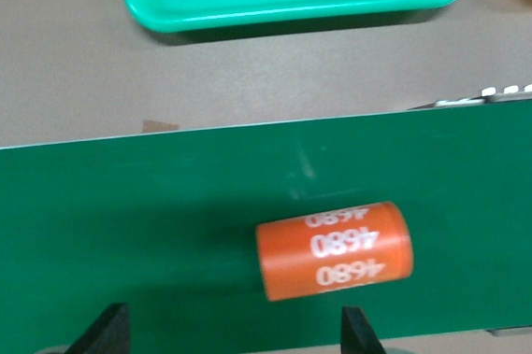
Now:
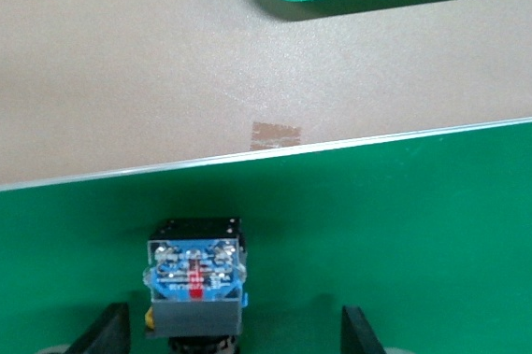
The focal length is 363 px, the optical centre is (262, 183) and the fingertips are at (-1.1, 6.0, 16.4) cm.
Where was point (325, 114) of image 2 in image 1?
[197, 115]
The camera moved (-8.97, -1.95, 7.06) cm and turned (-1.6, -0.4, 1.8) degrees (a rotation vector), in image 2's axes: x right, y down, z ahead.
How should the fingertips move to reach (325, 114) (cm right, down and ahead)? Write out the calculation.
In image 1: (197, 115)
Lens distortion: small
Without the rotation = (197, 115) rotated by (1.6, 0.4, -1.8) degrees = (197, 107)
Shift in x = 197 - 325 = -128 px
Pixels from centre = 197 - 262 = -65 px
Depth = (focal length * move right - pixels from centre * move ahead) / shift = (363 * (-8.97) - (-65) * 7.06) / (-128) = (-3256.11 - (-458.9)) / (-128) = -2797.21 / (-128) = 21.9 cm
Right of the camera = (x - centre x) * depth / focal length = (325 - 262) * 21.9 / 363 = 3.8 cm
Down from the camera = (y - centre y) * depth / focal length = (114 - 183) * 21.9 / 363 = -4.2 cm
From the fingertips = (right, down, depth) - fingertips = (3.8, -4.2, 21.9) - (-1.1, 6.0, 16.4) = (4.9, -10.2, 5.5) cm
If I closed now, would that point be between the fingertips? no
